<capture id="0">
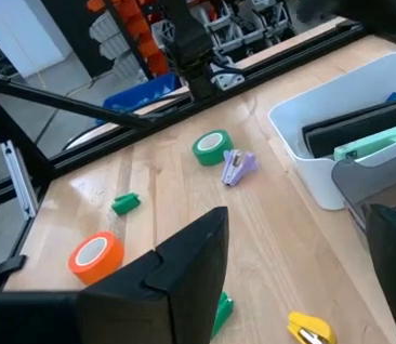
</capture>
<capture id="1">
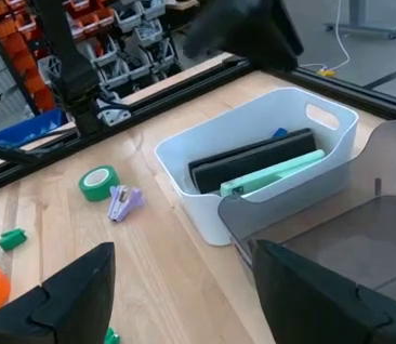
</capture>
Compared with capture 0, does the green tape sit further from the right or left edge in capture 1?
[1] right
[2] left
1
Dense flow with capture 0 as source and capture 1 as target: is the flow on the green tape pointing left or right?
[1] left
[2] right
1
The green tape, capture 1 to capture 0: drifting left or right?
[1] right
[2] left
1
